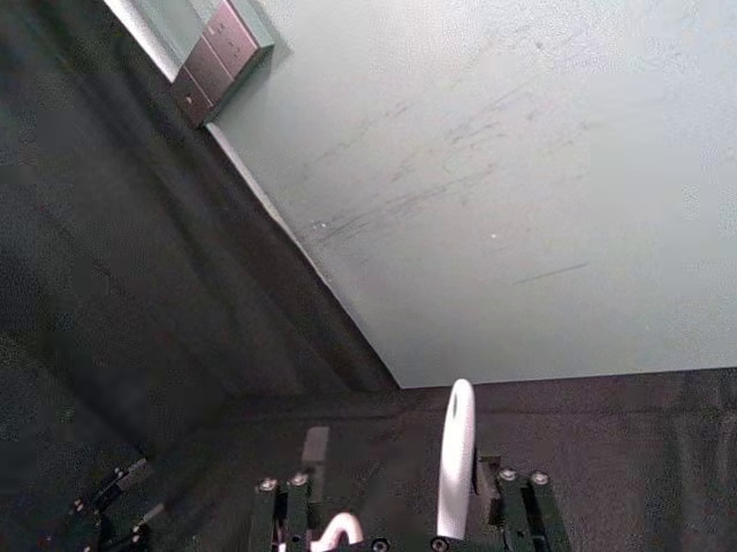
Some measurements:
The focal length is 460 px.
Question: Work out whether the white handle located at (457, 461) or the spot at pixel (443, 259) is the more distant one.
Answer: The spot at pixel (443, 259)

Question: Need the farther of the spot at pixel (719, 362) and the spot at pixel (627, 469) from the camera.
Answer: The spot at pixel (719, 362)

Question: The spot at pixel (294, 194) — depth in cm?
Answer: 90.5 cm

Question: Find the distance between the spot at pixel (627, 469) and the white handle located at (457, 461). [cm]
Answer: 18.4 cm

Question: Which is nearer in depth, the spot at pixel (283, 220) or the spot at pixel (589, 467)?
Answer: The spot at pixel (589, 467)

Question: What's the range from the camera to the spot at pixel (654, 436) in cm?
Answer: 29.7 cm

